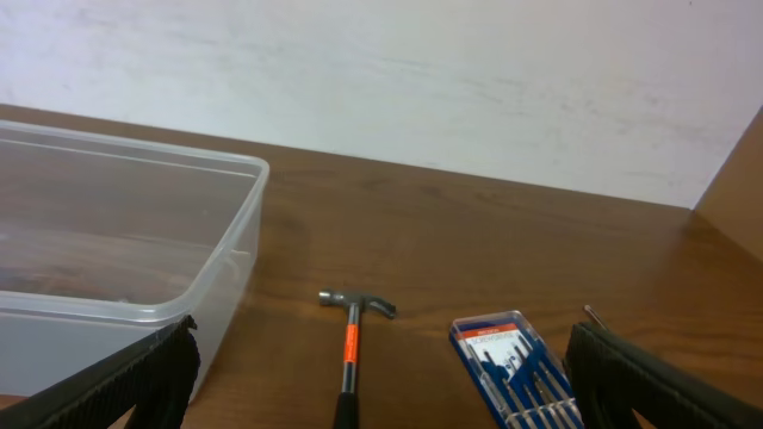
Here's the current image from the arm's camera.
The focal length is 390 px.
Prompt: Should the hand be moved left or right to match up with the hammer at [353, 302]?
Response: The hammer at [353, 302]? left.

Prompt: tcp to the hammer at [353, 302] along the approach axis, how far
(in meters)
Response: 0.203 m in the pointing direction.

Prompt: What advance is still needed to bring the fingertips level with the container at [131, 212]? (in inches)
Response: 9.7 in in the pointing direction.

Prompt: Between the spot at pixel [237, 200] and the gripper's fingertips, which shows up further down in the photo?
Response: The gripper's fingertips are further down in the photo.

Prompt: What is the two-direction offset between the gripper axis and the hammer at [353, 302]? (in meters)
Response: Move 0.023 m left and 0.140 m down.

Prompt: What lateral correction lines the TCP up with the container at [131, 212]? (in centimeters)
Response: I'd say 22.8 cm left.

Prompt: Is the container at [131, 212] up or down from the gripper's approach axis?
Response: The gripper should go down.

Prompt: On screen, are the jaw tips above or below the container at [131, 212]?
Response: The jaw tips appear below the container at [131, 212] in the photo.

